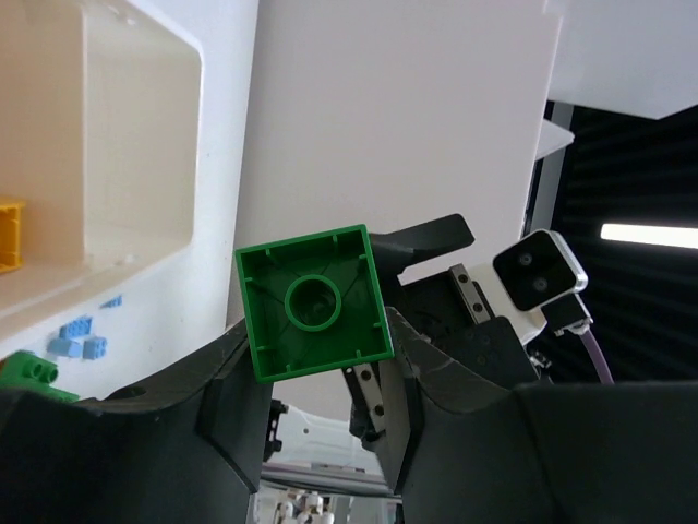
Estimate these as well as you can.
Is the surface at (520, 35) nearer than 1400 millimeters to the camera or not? yes
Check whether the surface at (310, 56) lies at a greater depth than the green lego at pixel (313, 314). yes
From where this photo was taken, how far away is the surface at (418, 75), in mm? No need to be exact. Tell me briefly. Depth: 776 millimeters.
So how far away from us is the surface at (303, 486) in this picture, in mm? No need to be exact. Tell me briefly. I'd estimate 816 millimeters.
